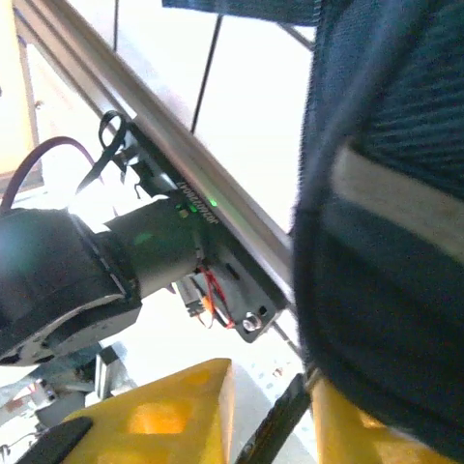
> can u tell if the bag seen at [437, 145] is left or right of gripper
Right, as far as I can tell.
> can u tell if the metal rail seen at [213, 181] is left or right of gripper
Left, as far as I can tell.
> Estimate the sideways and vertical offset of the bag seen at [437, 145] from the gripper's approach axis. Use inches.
Move 1.4 in to the right and 2.1 in up.
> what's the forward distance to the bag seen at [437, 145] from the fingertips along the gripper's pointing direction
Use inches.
0.6 in.
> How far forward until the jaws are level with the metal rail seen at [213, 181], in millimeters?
That'd be 187 mm.
